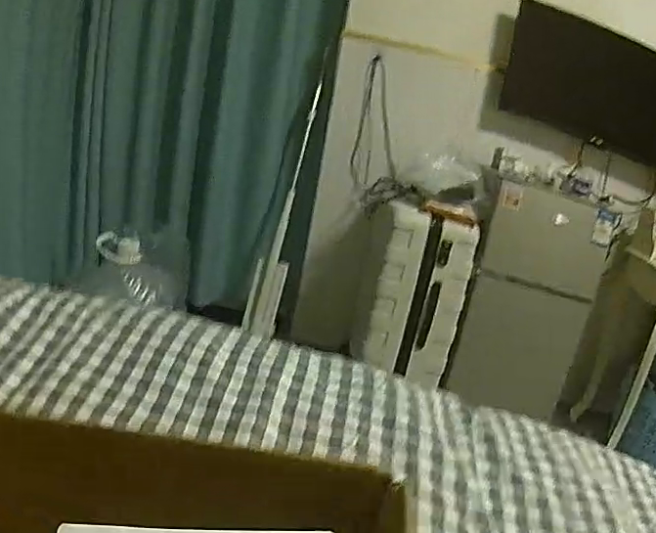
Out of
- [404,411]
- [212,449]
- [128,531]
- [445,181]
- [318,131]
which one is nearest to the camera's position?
[128,531]

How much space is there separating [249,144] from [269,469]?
2.07m

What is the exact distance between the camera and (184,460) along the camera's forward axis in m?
0.22

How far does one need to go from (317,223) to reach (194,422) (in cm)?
182.8

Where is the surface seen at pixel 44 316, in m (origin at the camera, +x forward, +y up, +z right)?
(0.480, -0.035, -0.242)

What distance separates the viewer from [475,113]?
2.05m

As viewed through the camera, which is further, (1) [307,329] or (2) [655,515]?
(1) [307,329]

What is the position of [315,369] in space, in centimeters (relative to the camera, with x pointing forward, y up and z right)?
(48.3, -8.3, -1.0)

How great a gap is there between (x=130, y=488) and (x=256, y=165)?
2047 mm

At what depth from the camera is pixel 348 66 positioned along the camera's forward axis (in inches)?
81.44

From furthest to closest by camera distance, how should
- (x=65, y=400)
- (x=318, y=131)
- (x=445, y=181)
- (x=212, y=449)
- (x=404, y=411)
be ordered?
(x=318, y=131) > (x=445, y=181) > (x=404, y=411) > (x=65, y=400) > (x=212, y=449)

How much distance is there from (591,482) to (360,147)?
1796 mm

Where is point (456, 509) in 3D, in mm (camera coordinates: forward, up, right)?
(364, -152, 87)

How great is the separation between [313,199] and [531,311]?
0.85 m

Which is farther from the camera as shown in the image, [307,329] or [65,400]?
[307,329]

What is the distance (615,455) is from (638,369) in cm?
150.9

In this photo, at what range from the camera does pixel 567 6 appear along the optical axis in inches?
75.84

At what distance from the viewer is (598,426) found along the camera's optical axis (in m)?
2.04

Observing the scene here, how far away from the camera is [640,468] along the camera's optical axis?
48.3cm

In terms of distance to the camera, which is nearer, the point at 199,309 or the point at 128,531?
the point at 128,531

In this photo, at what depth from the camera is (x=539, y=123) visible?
6.671 ft

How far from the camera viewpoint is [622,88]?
6.301ft

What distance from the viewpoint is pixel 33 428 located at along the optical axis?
21.9cm
